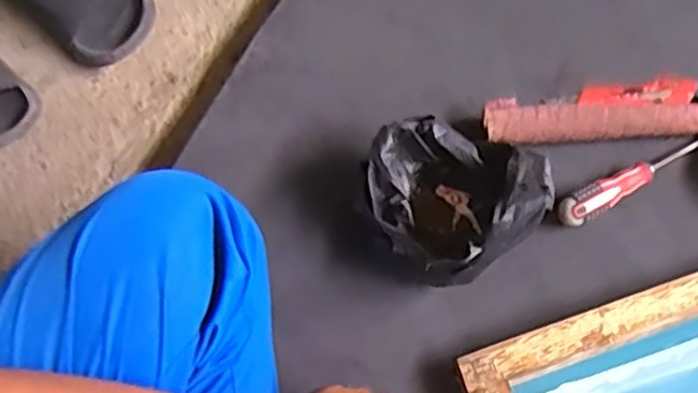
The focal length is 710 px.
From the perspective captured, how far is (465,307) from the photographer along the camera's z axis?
65.2 cm

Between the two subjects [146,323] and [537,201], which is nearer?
[146,323]

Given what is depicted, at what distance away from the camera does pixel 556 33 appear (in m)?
0.79

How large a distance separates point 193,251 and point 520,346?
0.951 feet

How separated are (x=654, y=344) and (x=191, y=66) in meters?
0.58

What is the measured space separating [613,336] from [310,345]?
275 mm

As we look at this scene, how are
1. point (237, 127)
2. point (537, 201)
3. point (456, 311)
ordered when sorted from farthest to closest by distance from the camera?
point (237, 127) > point (456, 311) > point (537, 201)

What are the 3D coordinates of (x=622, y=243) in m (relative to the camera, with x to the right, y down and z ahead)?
(0.271, 0.046, 0.682)

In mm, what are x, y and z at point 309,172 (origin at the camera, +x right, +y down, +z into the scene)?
(-37, -23, 715)

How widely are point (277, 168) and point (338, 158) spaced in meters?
0.06

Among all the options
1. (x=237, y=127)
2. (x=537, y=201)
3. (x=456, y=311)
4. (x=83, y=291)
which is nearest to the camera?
(x=83, y=291)

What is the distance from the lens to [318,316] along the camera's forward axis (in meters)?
0.67

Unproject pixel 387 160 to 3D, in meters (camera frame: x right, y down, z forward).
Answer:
(0.036, -0.032, 0.647)

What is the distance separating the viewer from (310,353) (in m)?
0.66

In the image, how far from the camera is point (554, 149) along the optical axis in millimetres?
714

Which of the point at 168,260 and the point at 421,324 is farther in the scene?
the point at 421,324

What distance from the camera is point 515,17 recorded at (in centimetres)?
79.9

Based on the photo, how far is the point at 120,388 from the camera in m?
0.47

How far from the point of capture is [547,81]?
769 millimetres

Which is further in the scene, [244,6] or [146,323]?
[244,6]

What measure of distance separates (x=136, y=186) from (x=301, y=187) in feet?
0.58

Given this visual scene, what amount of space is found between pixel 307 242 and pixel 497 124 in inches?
8.76

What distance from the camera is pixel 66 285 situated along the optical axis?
518 mm
